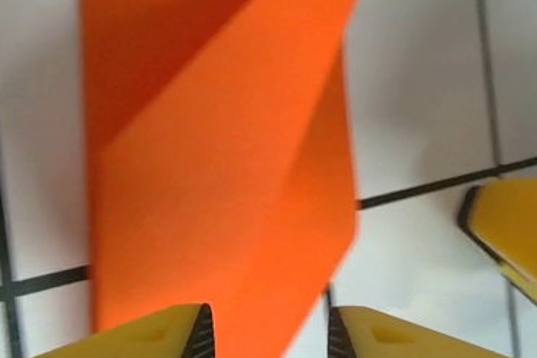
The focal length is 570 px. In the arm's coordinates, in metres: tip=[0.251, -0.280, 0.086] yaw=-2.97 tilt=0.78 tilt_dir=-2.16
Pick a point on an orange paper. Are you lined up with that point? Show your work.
Orange paper: pixel (223, 192)
Spot straight below the gripper: (137, 274)
Gap right in the image ≈ 0.019 m
Gap up in the image ≈ 0.020 m
Image right, in the arm's axes = (cos(yaw), sin(yaw)) = (cos(-2.97), sin(-2.97)) = (-0.985, -0.171)
Image up, in the arm's axes = (-sin(yaw), cos(yaw)) = (0.171, -0.985)
Move = gap right · image right + gap up · image up = 0.019 · (-0.985, -0.171) + 0.020 · (0.171, -0.985) = (-0.015, -0.023) m
New position = tip + move = (0.251, -0.280) + (-0.015, -0.023) = (0.236, -0.303) m
Distance to move = √((-0.015)² + (-0.023)²) = 0.027 m
Lined up (within 0.02 m)? 0.027 ≥ 0.02, so no
